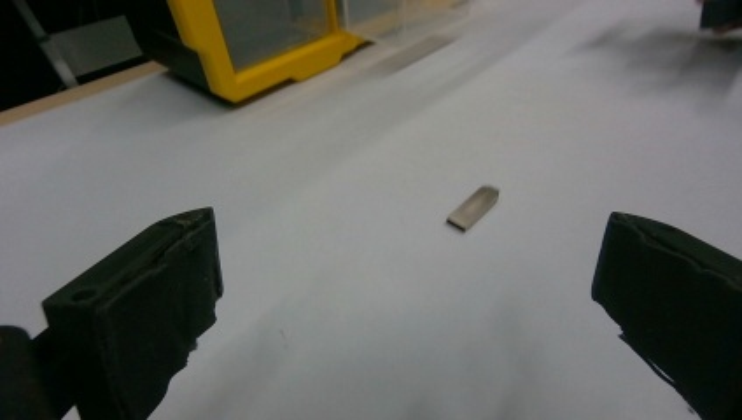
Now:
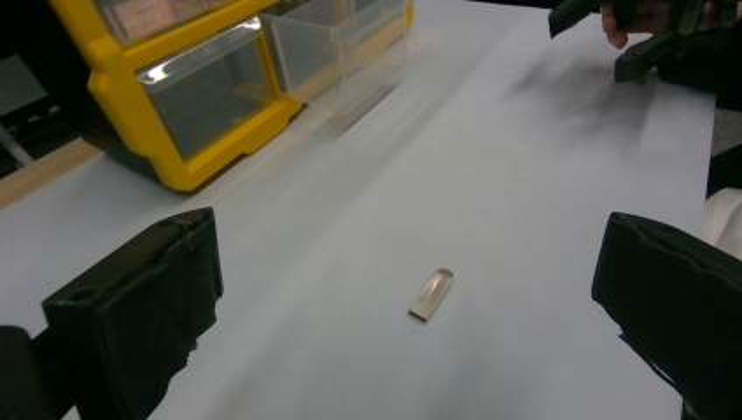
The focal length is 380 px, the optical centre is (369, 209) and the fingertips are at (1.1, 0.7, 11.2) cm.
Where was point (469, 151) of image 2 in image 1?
[528, 94]
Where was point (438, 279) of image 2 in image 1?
[482, 197]
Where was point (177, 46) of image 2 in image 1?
out of view
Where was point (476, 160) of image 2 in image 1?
[535, 101]
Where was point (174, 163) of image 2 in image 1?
[224, 68]
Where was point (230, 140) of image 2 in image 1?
[282, 60]
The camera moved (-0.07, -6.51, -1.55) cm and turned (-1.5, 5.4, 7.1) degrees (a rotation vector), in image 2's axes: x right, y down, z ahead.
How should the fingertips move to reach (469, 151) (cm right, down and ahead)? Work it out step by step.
Match in image 1: (528, 94)
Lens distortion: small
Corrected for the turn = (528, 94) rotated by (1.5, -5.4, -7.1) degrees = (473, 71)
Shift in y = 71 - 151 = -80 px
Pixels from centre = 71 - 209 = -138 px
Depth = (focal length * move down - pixels from centre * move ahead) / shift = (380 * (-6.51) - (-138) * (-1.55)) / (-80) = (-2473.8 - 213.9) / (-80) = -2687.7 / (-80) = 33.6 cm
Right of the camera = (x - centre x) * depth / focal length = (469 - 369) * 33.6 / 380 = 8.8 cm
Down from the camera = (y - centre y) * depth / focal length = (151 - 209) * 33.6 / 380 = -5.1 cm
Offset = (right, down, depth) - fingertips = (8.8, -5.1, 33.6) - (1.1, 0.7, 11.2) = (7.7, -5.8, 22.4) cm
Between the fingers? no
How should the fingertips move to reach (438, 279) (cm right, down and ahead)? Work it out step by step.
Match in image 1: (482, 197)
Lens distortion: small
Corrected for the turn = (482, 197) rotated by (1.5, -5.4, -7.1) degrees = (441, 176)
Shift in y = 176 - 279 = -103 px
Pixels from centre = 176 - 209 = -33 px
Depth = (focal length * move down - pixels from centre * move ahead) / shift = (380 * (-6.51) - (-33) * (-1.55)) / (-103) = (-2473.8 - 51.15) / (-103) = -2524.95 / (-103) = 24.5 cm
Right of the camera = (x - centre x) * depth / focal length = (438 - 369) * 24.5 / 380 = 4.4 cm
Down from the camera = (y - centre y) * depth / focal length = (279 - 209) * 24.5 / 380 = 4.5 cm
Offset = (right, down, depth) - fingertips = (4.4, 4.5, 24.5) - (1.1, 0.7, 11.2) = (3.3, 3.8, 13.3) cm
Between the fingers? no
